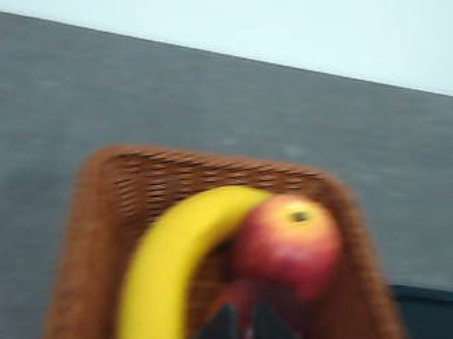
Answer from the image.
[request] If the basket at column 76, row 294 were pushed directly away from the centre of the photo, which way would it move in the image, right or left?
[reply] left
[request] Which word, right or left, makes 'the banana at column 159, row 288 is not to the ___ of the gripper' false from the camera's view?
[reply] left
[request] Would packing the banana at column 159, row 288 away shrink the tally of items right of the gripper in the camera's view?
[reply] no
